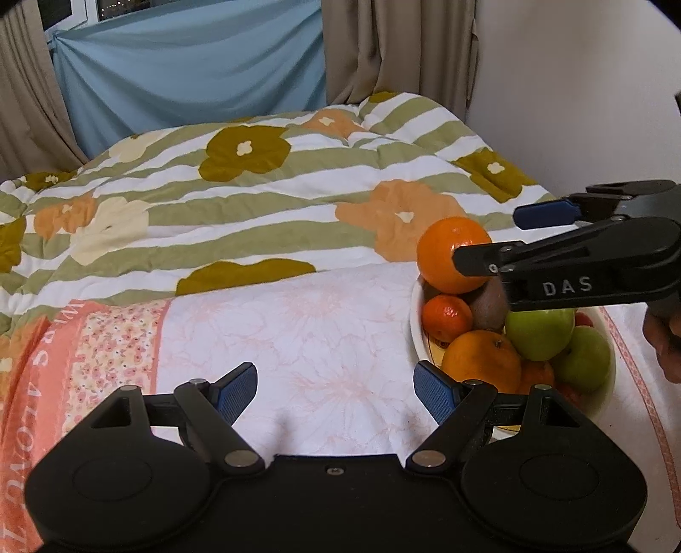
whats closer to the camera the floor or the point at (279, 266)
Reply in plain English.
The camera can't see the floor from here.
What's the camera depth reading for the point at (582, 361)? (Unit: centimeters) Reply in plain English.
That's 18.6 centimeters.
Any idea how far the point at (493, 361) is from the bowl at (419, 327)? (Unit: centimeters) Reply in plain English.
It's about 6.1 centimeters.
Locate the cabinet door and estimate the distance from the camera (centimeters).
I don't see any cabinet door in this image.
